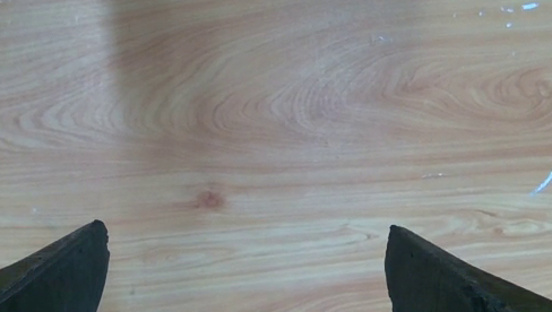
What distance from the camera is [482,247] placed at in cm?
32.0

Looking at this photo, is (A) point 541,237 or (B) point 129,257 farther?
(A) point 541,237

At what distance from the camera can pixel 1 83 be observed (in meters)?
0.229

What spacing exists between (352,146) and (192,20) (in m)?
0.109

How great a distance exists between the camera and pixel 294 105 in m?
0.261

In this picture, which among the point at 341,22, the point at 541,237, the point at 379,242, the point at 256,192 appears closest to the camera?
the point at 341,22

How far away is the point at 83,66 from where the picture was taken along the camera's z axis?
0.765 feet

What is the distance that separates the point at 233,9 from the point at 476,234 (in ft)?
0.677

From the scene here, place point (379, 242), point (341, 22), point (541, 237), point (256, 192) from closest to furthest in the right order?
point (341, 22) → point (256, 192) → point (379, 242) → point (541, 237)

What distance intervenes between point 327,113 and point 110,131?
115 millimetres

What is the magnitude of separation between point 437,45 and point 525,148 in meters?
0.090

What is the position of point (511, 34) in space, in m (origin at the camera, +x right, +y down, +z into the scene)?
(0.125, -0.064, 0.269)

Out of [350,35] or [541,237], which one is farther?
[541,237]

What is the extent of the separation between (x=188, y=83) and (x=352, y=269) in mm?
155

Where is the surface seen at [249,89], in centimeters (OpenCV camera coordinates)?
(-1.4, -3.4, 25.3)

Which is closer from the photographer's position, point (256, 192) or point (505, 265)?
point (256, 192)

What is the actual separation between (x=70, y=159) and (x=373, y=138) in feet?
0.538

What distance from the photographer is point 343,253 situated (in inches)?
11.92

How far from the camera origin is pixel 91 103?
9.48 inches

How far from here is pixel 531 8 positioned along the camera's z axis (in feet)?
0.872

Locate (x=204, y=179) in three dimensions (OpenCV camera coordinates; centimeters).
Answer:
(-4.0, 1.3, 26.7)

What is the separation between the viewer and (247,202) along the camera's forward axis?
10.92 inches

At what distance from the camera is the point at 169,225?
273mm
